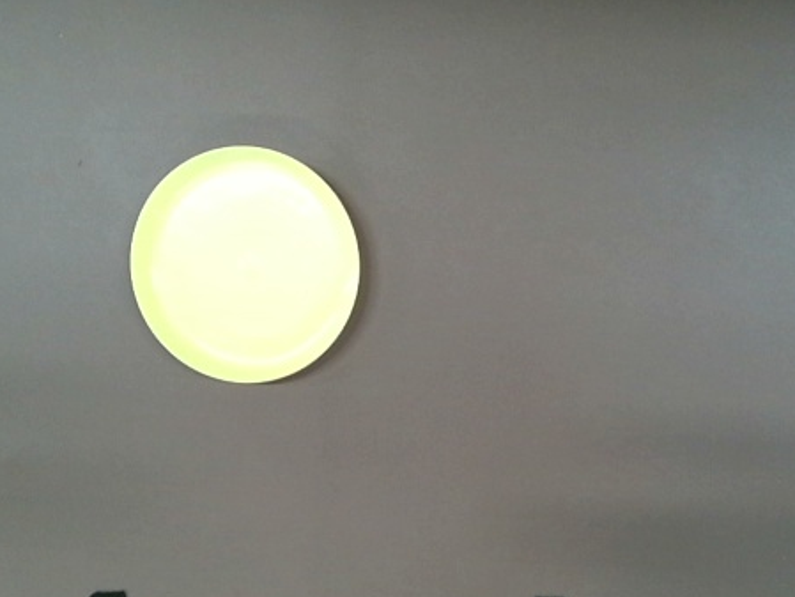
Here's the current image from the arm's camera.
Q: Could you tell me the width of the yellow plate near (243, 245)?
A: That'd be about 18.7 centimetres.
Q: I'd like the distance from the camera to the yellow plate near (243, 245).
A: I'd estimate 55.7 centimetres.
